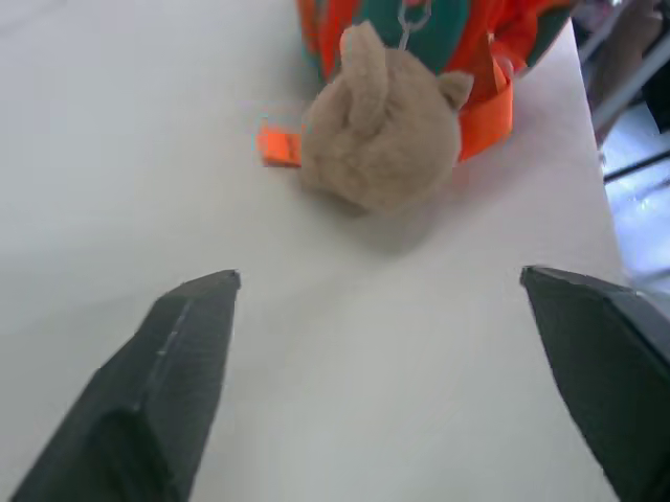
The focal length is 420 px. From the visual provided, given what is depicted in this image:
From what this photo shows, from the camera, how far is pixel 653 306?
7.0 centimetres

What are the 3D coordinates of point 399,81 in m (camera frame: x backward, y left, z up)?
(-0.179, -0.028, 0.075)

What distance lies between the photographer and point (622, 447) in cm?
6.8

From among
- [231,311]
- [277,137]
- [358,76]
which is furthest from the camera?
[277,137]

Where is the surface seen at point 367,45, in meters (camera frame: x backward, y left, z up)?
(-0.169, -0.013, 0.085)

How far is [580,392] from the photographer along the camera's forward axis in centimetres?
7.9

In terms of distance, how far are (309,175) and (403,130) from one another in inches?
2.36

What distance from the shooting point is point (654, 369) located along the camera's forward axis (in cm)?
6.2

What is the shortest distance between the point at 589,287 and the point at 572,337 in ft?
0.037

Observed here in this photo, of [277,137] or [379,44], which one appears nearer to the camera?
[379,44]

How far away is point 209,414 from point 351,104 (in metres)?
0.144

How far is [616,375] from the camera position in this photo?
2.71 inches

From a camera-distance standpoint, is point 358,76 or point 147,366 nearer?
point 147,366

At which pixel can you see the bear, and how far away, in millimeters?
[379,130], 182 millimeters

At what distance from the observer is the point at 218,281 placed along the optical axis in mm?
90

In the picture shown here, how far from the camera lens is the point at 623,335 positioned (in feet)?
0.218

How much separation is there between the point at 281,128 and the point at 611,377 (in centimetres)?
22.4

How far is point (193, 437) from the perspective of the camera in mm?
68
